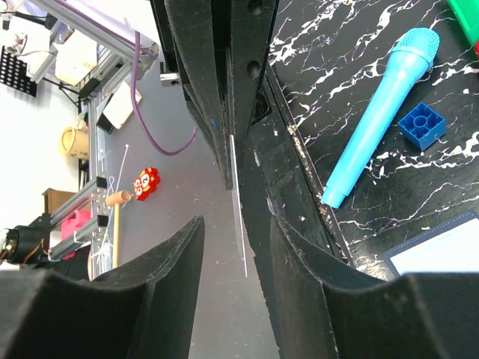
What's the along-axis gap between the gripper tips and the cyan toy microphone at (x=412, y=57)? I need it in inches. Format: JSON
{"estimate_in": 9.6}

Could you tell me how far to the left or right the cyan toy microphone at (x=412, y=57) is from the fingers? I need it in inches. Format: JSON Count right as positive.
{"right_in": 7.8}

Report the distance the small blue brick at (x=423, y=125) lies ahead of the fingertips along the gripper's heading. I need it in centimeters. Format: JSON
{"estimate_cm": 16.9}

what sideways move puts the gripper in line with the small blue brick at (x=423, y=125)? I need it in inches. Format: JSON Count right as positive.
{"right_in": 7.8}

